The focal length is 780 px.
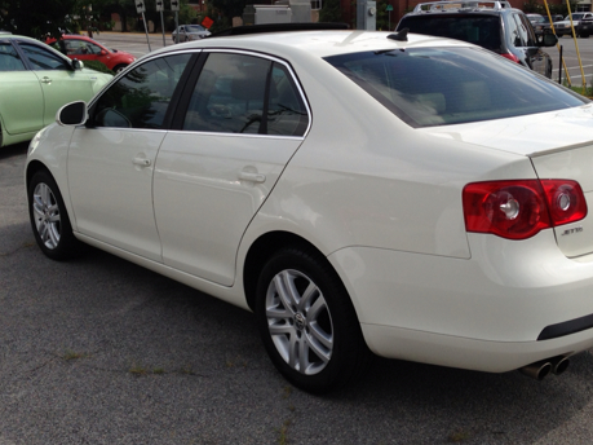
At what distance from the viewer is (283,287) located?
12.1ft

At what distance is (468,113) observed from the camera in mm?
3586

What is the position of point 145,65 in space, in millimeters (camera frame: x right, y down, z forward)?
(-930, -967, 4838)

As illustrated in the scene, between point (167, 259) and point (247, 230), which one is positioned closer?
point (247, 230)

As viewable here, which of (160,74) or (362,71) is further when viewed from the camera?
(160,74)

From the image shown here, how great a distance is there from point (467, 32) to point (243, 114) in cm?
820

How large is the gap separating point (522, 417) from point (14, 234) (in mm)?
4769

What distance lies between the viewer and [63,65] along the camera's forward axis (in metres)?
10.9

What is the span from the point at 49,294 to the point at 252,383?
198 cm

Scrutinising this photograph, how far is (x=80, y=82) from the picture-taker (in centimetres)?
1102

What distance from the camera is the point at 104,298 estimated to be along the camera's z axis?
16.9 ft

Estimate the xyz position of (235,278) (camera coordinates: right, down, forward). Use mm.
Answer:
(-305, 282, 3976)

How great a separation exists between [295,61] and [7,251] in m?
3.48

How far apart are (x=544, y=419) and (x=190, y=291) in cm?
259

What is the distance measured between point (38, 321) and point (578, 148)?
3284mm

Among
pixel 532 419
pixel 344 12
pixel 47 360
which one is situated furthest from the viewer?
pixel 344 12

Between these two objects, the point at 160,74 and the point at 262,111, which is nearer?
the point at 262,111

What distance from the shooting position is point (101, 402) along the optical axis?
3727mm

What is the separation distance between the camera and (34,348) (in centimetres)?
437

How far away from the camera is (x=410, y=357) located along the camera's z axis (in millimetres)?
3248

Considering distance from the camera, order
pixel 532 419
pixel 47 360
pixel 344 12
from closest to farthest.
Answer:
pixel 532 419 → pixel 47 360 → pixel 344 12

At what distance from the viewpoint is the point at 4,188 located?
870 centimetres

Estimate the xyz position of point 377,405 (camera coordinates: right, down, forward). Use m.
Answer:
(0.37, 0.84, 3.60)
